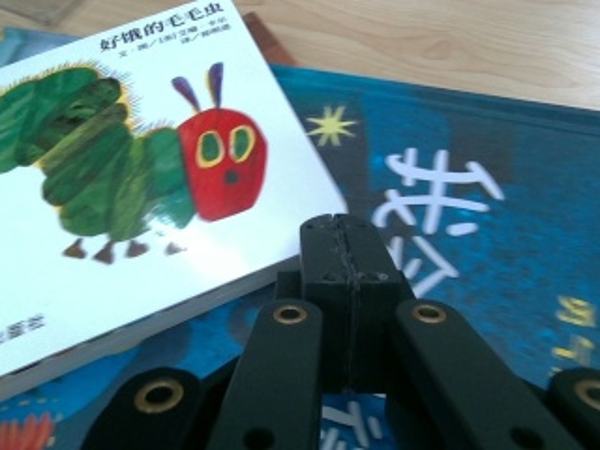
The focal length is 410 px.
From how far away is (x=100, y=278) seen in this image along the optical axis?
11.1 cm

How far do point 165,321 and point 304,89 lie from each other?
3.73 inches

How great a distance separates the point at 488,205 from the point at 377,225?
32mm

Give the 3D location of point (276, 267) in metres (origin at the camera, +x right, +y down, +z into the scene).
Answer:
(-0.005, 0.010, 0.093)

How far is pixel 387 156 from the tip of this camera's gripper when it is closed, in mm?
38

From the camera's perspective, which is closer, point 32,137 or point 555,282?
point 555,282

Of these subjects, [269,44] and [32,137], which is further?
[269,44]

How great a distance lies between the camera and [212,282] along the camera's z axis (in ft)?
0.351

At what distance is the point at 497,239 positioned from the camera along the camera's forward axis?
0.111m

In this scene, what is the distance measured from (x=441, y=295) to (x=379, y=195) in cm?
3.5

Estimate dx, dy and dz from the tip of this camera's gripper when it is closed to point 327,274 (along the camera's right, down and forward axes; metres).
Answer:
(-0.004, 0.003, -0.038)

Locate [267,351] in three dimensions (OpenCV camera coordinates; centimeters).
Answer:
(-0.5, 1.8, 5.9)

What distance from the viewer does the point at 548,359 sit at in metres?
0.095

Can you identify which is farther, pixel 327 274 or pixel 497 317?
pixel 497 317

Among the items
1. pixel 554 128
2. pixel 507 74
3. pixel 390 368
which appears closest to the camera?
pixel 390 368

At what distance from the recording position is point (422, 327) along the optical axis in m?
0.066

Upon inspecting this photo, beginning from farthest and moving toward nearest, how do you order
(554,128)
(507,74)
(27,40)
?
(27,40)
(507,74)
(554,128)

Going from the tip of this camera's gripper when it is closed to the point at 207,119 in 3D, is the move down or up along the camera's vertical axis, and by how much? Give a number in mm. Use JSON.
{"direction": "up", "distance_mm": 41}

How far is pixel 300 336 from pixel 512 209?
8.2 centimetres

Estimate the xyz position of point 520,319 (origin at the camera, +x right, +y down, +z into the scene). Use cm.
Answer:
(5.4, 2.3, 10.0)

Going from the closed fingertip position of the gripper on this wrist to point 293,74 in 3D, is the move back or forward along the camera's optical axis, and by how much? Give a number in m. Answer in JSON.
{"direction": "forward", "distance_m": 0.044}

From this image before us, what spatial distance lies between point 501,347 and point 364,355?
0.144 ft

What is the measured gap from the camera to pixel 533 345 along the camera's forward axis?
0.097 meters

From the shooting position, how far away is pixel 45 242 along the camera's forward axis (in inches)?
4.66

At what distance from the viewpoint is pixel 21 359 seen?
0.103 m

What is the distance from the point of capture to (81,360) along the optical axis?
10.9 centimetres
